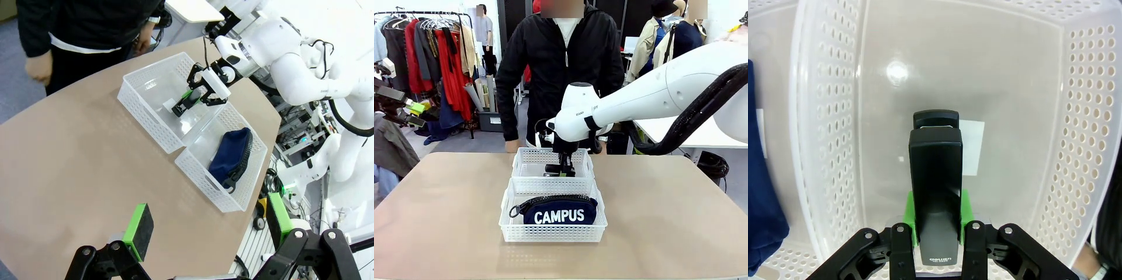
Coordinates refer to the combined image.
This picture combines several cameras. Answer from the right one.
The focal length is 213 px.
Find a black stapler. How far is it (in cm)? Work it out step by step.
Position in the image: (936, 193)
Opposite edges: (912, 187), (961, 187)
Size in pixels = 961 - 912 = 49 px
True size ≈ 2.5 cm
Distance from the camera = focal length · true size / size in pixels = 213 · 2.5 / 49 = 10.9 cm
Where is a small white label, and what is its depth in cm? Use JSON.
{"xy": [973, 148], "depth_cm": 18.4}
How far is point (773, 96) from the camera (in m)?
0.152
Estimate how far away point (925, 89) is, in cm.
16.6
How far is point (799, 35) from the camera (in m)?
0.082
